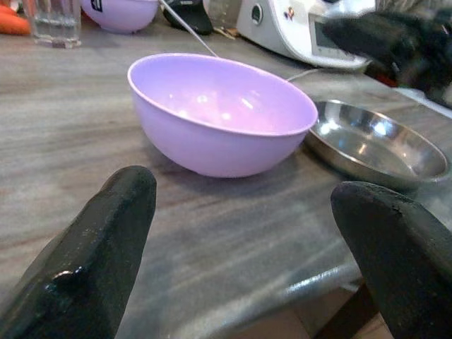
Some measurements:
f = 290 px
[INFO] the bowl located at [227, 119] est. width (cm): 12
[INFO] distance from camera to the bowl located at [227, 119] (cm): 28
